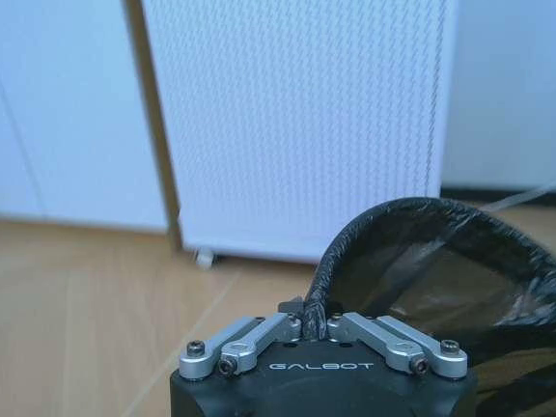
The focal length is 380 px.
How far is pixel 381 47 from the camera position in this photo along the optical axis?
1.982 feet

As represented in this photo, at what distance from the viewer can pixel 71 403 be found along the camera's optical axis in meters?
0.572

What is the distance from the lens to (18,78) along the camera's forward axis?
0.885 meters

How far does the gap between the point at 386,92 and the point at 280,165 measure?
0.234 metres

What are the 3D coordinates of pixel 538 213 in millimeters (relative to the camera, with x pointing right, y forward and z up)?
(738, 1046, -15)

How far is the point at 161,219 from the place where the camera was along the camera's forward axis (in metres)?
0.931

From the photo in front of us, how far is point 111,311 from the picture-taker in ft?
2.557

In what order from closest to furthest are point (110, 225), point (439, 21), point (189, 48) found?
point (439, 21)
point (189, 48)
point (110, 225)

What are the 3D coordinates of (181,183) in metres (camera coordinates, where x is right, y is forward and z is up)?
(-0.207, 0.835, 0.052)

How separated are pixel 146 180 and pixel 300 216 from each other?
37.9cm

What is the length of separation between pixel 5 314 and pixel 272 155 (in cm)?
64.4

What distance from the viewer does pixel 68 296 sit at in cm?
83.8

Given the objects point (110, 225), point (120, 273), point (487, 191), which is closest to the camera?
point (120, 273)

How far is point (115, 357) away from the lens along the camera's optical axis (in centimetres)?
65.5

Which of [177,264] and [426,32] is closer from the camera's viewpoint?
[426,32]

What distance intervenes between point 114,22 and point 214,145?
301 millimetres

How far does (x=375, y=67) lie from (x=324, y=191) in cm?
23.7

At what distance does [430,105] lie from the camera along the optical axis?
0.613 metres

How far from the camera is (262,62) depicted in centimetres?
67.3

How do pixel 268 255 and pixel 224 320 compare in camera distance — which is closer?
pixel 224 320

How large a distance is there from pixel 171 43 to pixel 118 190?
38.7 centimetres

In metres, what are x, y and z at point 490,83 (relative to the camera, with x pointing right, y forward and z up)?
(0.567, 0.999, 0.332)

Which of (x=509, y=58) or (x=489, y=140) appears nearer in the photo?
(x=509, y=58)
